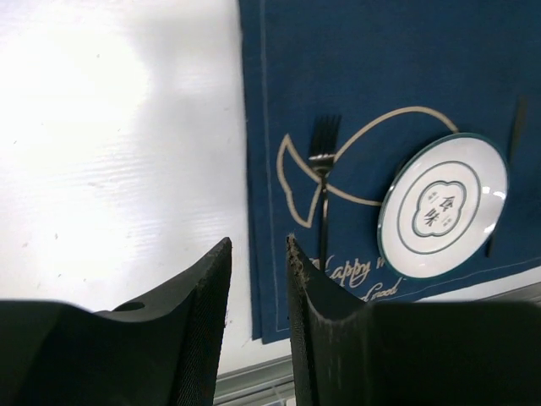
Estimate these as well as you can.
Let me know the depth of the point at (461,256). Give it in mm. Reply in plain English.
From the viewpoint of this photo, the point at (461,256) is 418 millimetres away.
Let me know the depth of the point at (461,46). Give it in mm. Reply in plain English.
From the viewpoint of this photo, the point at (461,46) is 322 millimetres away.
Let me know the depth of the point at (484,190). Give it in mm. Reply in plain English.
From the viewpoint of this photo, the point at (484,190) is 397 millimetres away.
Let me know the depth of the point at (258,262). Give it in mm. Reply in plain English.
From the viewpoint of this photo, the point at (258,262) is 342 millimetres away.
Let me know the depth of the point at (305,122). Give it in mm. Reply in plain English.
From the viewpoint of this photo, the point at (305,122) is 302 millimetres away.
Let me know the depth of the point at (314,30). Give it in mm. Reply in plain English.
From the viewpoint of this photo, the point at (314,30) is 273 millimetres away.
